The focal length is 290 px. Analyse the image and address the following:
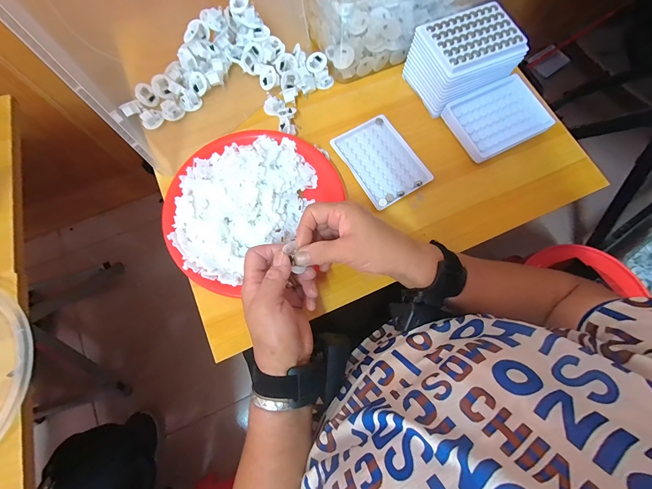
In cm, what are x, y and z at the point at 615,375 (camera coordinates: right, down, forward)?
(16.6, 7.5, 16.8)

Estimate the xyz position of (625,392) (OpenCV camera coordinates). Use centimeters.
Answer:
(16.5, 8.1, 16.1)

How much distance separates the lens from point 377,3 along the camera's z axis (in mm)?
423

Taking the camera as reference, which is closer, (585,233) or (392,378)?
(392,378)

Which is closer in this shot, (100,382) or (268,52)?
(268,52)

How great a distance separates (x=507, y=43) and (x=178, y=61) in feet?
1.53

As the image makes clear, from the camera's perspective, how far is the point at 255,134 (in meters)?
0.41

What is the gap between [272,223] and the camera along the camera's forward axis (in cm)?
38.2

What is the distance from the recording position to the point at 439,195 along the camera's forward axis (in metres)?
0.42

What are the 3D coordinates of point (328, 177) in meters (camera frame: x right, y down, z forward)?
(0.004, -0.092, 0.404)

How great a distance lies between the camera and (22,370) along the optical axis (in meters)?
0.34

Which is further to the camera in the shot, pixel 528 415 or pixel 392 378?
pixel 392 378

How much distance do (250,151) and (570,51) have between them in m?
1.30

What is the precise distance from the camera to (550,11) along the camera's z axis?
3.264ft

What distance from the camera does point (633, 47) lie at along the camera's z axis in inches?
37.44

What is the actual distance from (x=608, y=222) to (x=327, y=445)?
2.866 ft

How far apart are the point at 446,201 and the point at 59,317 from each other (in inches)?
42.19

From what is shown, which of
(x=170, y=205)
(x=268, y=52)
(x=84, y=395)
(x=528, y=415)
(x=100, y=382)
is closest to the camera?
(x=528, y=415)

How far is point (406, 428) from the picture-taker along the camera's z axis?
205 mm

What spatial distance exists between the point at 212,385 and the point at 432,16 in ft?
3.32

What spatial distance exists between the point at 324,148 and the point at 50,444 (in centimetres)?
101.3

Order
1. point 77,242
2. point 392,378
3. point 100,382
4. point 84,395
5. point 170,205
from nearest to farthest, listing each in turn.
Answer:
point 392,378
point 170,205
point 100,382
point 84,395
point 77,242

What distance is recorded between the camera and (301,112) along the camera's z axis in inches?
17.77
